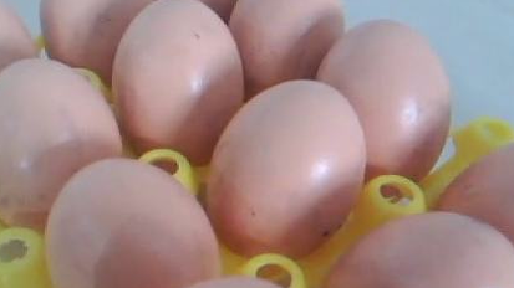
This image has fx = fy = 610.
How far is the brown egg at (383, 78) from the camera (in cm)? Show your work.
True span ≈ 5.3 cm
Edge pixels: (357, 26), (430, 171)
Apparent span = √((430 − 357)² + (171 − 26)²) = 162 px
Depth = focal length × true span / apparent span = 610 × 5.3 / 162 = 20.0 cm
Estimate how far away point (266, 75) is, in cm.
21.8
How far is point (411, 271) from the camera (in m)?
0.146
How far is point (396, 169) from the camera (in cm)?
19.6
